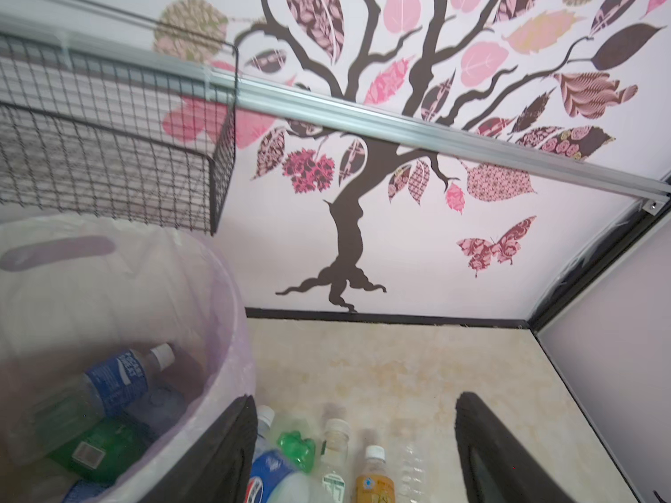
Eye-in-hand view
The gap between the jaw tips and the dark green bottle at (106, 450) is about 447 mm.
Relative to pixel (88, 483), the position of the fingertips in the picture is higher.
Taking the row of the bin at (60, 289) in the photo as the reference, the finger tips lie below it.
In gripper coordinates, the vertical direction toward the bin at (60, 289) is down.
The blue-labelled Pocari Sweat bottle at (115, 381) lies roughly 413 mm from the fingertips.
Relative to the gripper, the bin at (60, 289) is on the left.
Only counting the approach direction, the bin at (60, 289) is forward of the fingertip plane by 217 mm.
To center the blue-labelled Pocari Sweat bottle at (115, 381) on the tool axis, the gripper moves 289 mm to the left and 219 mm down.
